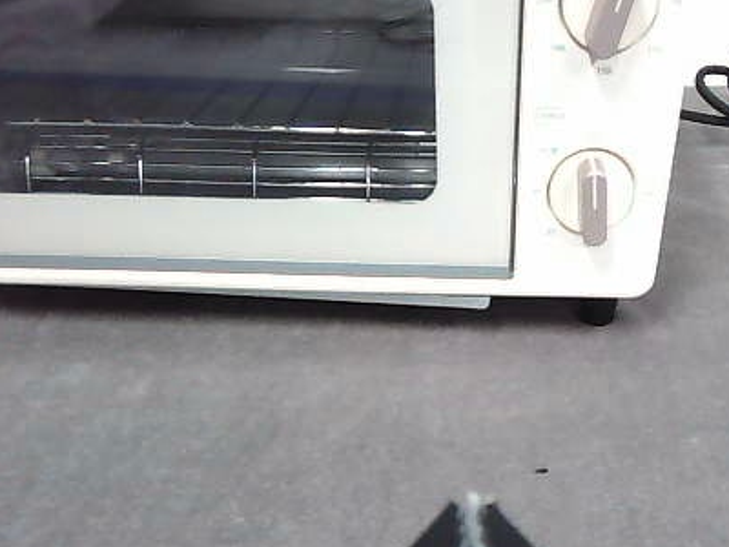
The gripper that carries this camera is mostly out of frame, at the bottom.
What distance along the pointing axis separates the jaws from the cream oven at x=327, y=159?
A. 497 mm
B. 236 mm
B

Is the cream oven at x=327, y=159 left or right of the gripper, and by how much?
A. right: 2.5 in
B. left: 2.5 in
B

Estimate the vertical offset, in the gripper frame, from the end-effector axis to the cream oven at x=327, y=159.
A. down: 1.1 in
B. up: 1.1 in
B

